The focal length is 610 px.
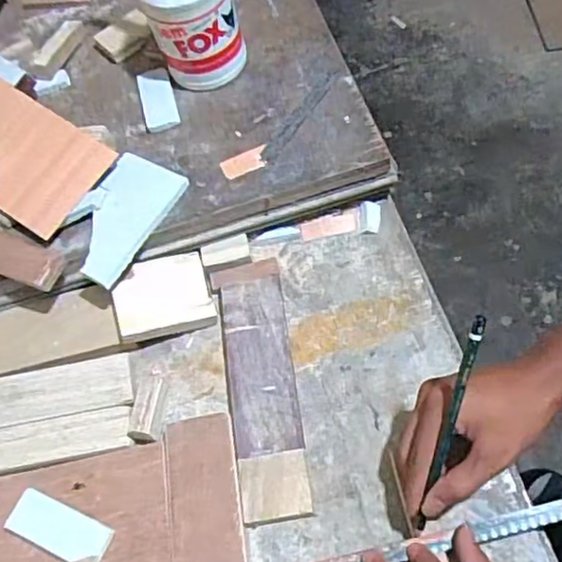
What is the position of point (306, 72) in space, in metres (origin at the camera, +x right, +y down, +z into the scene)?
(0.025, -0.202, 0.586)

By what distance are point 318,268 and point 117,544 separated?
0.887 ft

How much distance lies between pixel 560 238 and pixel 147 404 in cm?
120.4

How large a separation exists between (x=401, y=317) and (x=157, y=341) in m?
0.209

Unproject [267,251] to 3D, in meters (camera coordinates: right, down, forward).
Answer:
(-0.012, -0.027, 0.563)

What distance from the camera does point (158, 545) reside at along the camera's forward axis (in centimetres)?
44.9

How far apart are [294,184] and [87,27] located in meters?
0.317

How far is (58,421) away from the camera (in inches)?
19.60

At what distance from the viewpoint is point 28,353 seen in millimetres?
529

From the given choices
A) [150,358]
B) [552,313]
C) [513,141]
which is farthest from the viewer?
[513,141]

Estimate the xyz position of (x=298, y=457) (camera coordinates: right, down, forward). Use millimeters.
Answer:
(13, 131, 458)

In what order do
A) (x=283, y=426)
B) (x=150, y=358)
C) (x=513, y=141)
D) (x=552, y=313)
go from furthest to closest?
(x=513, y=141) > (x=552, y=313) > (x=150, y=358) > (x=283, y=426)

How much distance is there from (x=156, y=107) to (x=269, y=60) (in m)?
0.121

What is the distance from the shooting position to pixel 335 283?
54.0cm

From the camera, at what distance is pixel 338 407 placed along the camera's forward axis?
0.487 m

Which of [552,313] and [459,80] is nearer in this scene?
[552,313]

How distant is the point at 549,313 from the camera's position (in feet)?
4.328

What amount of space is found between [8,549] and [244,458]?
18.0cm

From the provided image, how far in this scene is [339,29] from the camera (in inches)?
70.54

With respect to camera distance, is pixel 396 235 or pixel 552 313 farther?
pixel 552 313

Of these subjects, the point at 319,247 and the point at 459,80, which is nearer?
the point at 319,247

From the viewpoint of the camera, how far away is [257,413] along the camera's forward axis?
18.78 inches

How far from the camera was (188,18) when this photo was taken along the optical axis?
525 millimetres
